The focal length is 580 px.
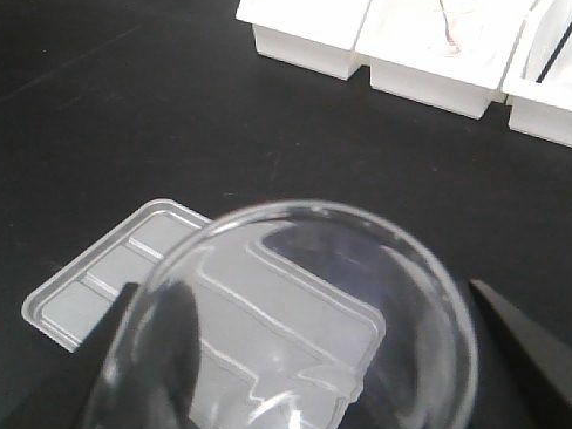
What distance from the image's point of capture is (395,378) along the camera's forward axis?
10.7cm

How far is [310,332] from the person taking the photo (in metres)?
0.225

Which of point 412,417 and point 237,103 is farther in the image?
point 237,103

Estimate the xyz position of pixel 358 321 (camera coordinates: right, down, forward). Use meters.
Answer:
(0.014, 0.020, 0.113)

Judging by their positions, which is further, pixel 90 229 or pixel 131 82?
pixel 131 82

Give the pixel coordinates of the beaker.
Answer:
(286, 347)

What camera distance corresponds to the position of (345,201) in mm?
504

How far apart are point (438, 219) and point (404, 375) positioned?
40.4 centimetres

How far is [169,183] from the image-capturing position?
533 mm

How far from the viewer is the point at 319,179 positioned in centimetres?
53.2

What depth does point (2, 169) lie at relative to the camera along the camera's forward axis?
555 millimetres

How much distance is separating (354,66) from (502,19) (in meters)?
0.195

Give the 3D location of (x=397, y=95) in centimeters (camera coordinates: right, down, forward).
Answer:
(12.5, -13.3, 63.4)

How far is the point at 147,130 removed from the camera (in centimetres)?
59.7

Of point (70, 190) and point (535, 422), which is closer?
point (535, 422)

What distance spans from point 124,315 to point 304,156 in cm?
46.3

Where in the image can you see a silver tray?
(94,291)

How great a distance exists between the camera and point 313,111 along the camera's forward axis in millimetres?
615

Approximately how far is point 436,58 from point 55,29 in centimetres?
50.8
